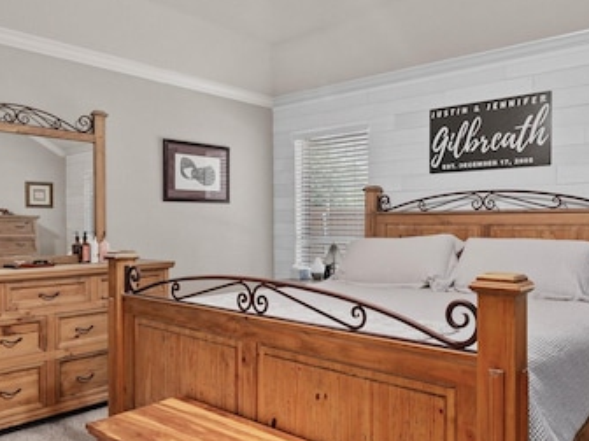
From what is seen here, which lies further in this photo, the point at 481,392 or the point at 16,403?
the point at 16,403

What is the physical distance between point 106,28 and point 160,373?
2534mm

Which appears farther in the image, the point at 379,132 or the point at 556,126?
the point at 379,132

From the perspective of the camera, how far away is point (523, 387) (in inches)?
52.7

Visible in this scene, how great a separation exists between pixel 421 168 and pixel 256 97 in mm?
1771

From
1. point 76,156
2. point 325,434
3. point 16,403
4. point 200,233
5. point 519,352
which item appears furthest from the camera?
point 200,233

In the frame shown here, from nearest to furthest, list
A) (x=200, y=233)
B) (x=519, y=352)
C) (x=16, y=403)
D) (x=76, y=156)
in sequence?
(x=519, y=352)
(x=16, y=403)
(x=76, y=156)
(x=200, y=233)

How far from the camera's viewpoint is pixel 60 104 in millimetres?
3792

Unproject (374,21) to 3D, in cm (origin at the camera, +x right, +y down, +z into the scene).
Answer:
(59, -144, 385)

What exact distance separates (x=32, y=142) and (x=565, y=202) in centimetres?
349

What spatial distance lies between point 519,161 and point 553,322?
5.65ft

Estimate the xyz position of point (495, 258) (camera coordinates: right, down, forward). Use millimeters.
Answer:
(1166, 218, 3004)

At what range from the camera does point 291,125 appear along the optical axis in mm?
5021

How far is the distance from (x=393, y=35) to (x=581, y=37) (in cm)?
128

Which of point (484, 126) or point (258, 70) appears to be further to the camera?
point (258, 70)

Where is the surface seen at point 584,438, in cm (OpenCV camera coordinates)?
(110, 83, 193)

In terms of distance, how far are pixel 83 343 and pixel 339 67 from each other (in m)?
2.82

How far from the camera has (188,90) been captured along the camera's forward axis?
450cm

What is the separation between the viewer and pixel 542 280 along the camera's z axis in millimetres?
2723

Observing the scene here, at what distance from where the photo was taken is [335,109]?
4.68 m

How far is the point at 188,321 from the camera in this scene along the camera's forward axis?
2.34m

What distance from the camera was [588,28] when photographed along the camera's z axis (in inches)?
125

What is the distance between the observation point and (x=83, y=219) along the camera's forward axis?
384 centimetres
